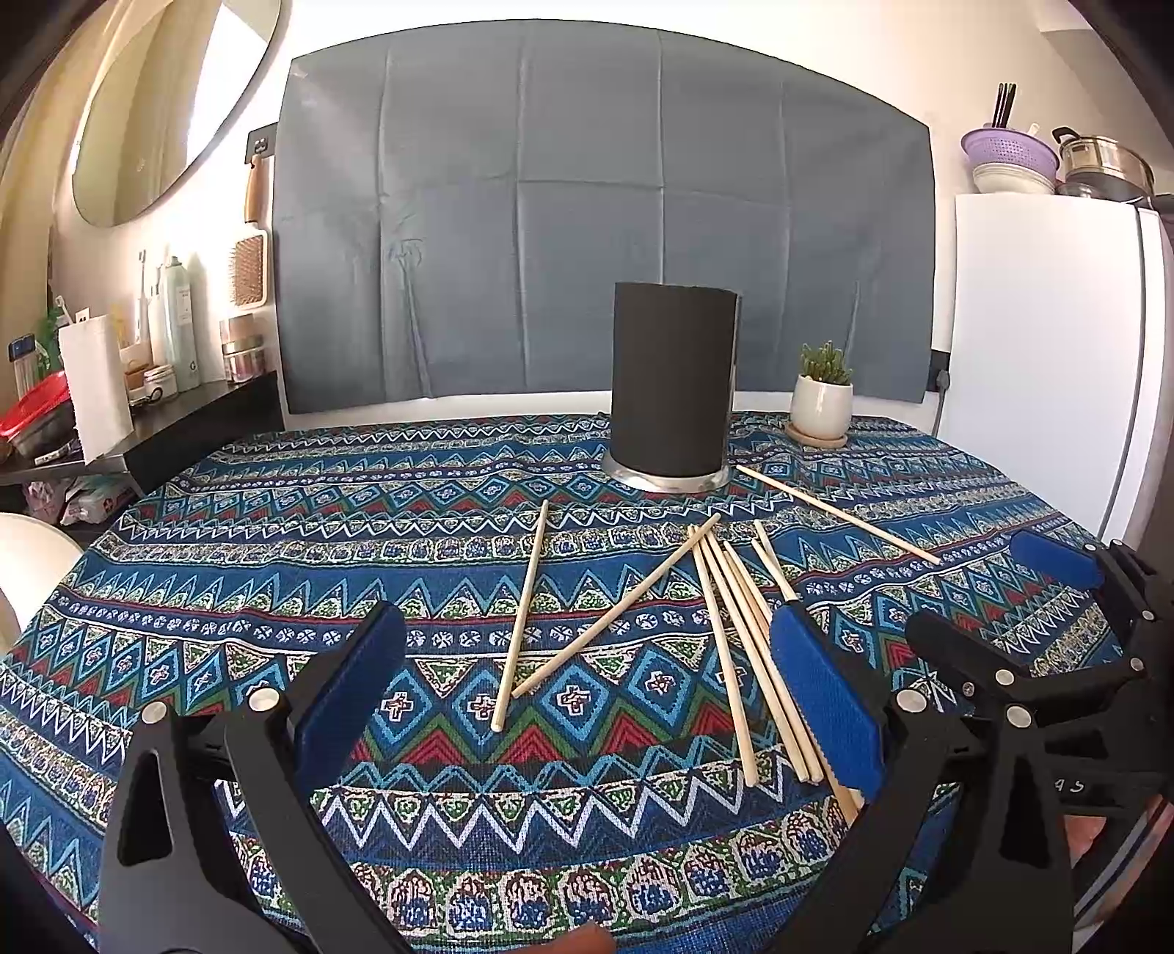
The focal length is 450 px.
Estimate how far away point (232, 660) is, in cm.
16.2
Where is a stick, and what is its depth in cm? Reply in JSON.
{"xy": [642, 588], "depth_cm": 23.8}
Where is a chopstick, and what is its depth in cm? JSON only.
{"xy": [540, 528], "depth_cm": 29.5}
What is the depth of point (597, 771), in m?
0.140
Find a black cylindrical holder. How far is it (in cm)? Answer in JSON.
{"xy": [674, 336], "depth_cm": 32.0}
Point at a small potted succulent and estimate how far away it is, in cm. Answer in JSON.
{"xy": [821, 402], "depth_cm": 46.9}
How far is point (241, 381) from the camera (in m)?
0.509
